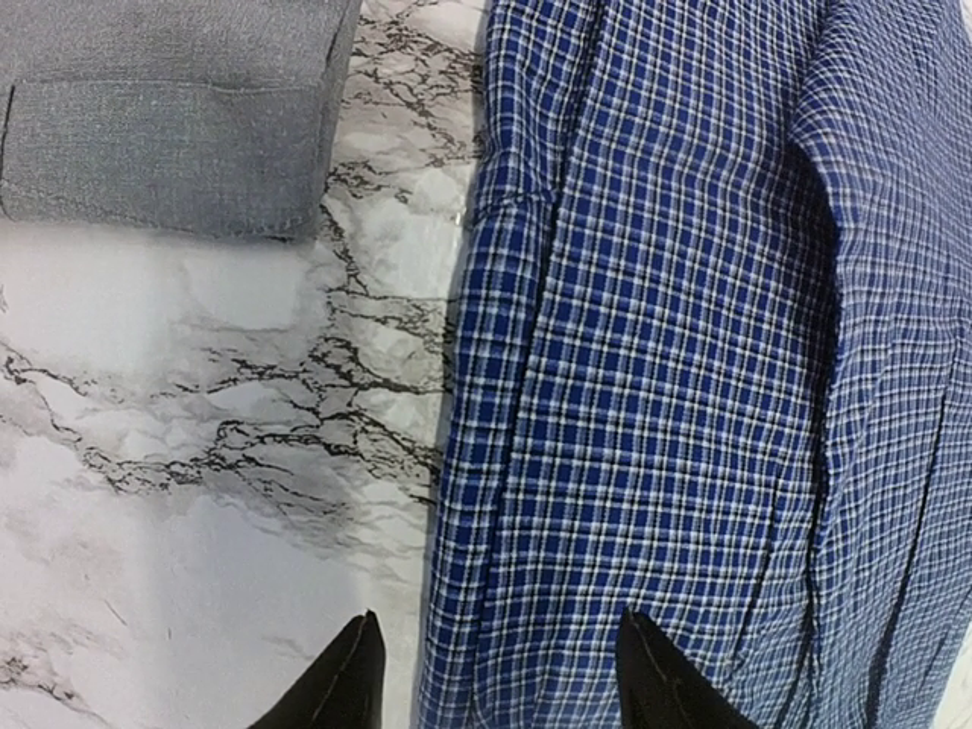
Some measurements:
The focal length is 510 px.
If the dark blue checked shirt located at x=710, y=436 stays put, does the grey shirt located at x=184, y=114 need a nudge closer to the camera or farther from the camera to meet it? farther
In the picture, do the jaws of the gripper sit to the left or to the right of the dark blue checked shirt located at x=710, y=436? left
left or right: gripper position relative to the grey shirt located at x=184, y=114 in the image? right
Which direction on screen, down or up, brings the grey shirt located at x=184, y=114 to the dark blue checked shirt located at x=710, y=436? down
